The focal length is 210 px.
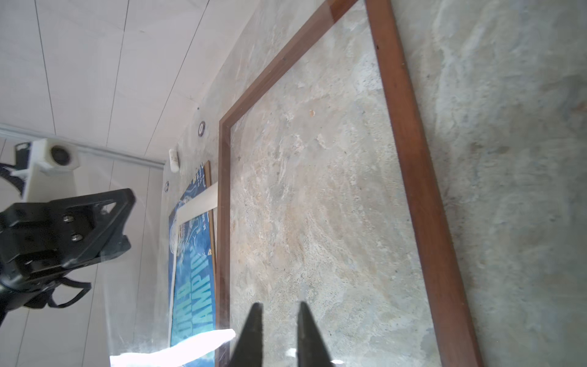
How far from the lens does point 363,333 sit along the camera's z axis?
180 mm

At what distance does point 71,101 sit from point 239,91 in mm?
546

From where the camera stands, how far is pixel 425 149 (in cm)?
15.9

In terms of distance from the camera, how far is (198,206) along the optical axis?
0.507 m

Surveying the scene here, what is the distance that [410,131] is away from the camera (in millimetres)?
167

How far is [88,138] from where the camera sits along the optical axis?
2.377 feet

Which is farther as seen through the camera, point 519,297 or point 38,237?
point 38,237

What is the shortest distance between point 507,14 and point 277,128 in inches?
9.26

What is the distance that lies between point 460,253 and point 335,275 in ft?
0.339

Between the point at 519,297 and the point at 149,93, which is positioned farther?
the point at 149,93

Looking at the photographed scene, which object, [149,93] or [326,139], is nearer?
[326,139]

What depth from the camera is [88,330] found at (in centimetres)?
63.2

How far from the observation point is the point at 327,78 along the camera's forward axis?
247 mm

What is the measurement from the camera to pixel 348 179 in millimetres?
211

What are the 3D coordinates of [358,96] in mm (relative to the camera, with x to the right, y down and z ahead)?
(78, -98, 213)

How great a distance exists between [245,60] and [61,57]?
451 mm

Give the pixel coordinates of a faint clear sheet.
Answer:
(190, 346)

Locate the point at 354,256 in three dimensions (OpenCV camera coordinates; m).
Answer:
(0.068, 0.052, 0.195)
